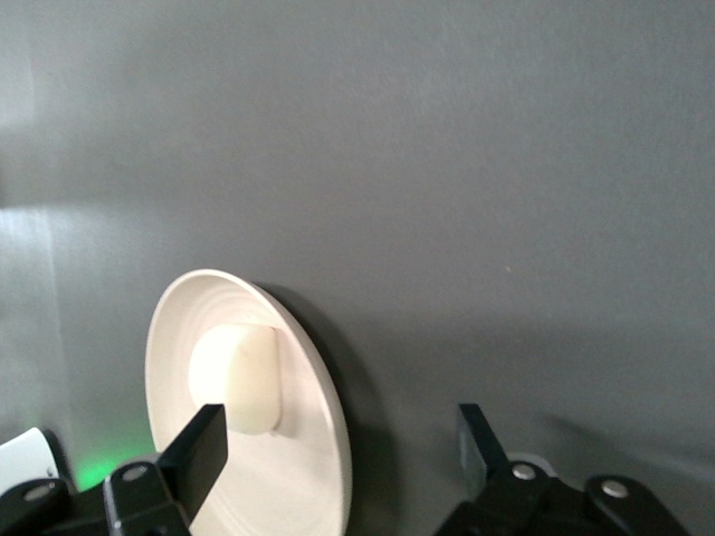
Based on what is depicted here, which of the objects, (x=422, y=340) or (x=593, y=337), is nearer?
(x=593, y=337)

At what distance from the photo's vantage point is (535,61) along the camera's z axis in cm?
15.6

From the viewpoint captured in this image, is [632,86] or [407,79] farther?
[407,79]

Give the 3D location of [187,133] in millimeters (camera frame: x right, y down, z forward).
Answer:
(-122, -96, 302)

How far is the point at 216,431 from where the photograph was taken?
146mm

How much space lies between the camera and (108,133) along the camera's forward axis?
0.379 meters

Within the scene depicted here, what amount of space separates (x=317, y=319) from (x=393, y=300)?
55 millimetres

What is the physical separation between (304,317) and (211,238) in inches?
3.88

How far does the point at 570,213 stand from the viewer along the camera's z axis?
0.508 feet

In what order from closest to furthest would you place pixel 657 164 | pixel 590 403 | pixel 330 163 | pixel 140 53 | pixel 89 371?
pixel 657 164 → pixel 590 403 → pixel 330 163 → pixel 140 53 → pixel 89 371

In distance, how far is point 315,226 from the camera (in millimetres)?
235

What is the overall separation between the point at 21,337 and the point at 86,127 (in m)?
0.415

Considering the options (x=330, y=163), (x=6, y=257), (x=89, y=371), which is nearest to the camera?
(x=330, y=163)

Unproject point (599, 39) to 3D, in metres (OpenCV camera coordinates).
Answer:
(0.080, -0.077, 0.143)

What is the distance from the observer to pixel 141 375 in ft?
1.302

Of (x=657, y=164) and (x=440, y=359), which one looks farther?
(x=440, y=359)

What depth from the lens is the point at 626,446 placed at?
5.99 inches

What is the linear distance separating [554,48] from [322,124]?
4.48 inches

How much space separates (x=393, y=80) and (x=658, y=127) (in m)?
0.106

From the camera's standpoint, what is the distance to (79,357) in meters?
0.495

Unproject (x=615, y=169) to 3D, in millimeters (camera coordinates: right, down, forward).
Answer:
(86, -34, 145)

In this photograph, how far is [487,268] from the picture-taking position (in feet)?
0.580

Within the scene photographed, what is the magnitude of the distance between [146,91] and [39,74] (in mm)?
243
